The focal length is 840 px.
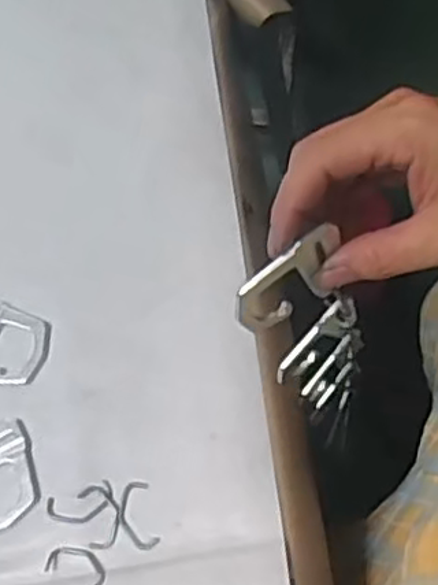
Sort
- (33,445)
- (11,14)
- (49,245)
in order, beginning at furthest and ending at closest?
(11,14)
(49,245)
(33,445)

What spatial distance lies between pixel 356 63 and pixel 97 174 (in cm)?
107.1

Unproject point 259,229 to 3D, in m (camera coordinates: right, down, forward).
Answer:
(0.025, -0.038, 0.496)

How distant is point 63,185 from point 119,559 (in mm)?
224

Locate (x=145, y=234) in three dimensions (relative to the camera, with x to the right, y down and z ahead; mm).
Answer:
(-43, -35, 507)

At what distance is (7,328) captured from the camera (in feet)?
1.602

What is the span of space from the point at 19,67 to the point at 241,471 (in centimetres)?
30.0

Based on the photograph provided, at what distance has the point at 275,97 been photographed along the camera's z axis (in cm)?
128.4

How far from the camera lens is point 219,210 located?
0.504 metres

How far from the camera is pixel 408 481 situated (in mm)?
550

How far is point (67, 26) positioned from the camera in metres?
0.555

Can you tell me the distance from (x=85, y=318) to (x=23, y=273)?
0.155 feet

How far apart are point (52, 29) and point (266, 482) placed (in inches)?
12.81

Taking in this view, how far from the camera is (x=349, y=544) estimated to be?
544mm

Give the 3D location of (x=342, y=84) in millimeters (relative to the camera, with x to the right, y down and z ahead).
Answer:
(231, -388, 1524)

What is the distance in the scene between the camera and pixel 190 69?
1.764 ft

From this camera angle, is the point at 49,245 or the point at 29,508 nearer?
the point at 29,508

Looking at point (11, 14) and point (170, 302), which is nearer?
point (170, 302)

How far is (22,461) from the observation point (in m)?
0.460

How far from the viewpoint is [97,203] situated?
1.699 ft

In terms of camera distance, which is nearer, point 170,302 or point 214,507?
point 214,507

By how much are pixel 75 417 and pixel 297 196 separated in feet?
0.698

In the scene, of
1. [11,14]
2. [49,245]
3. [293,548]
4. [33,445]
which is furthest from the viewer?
[11,14]
